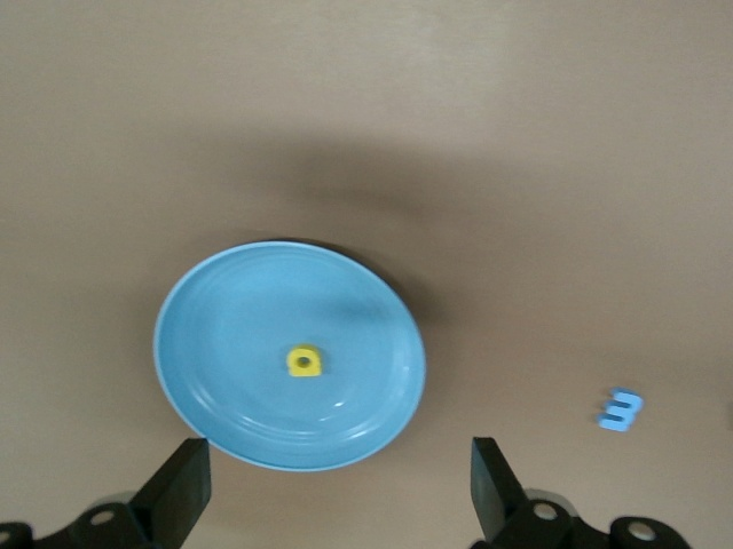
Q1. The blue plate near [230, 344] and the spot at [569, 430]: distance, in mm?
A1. 287 mm

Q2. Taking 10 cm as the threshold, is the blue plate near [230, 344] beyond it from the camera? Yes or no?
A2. yes

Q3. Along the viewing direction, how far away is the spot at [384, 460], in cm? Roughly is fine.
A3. 39 cm

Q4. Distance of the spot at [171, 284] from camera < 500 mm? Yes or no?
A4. yes

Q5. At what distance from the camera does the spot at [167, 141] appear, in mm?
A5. 288 mm

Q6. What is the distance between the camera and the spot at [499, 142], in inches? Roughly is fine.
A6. 11 in

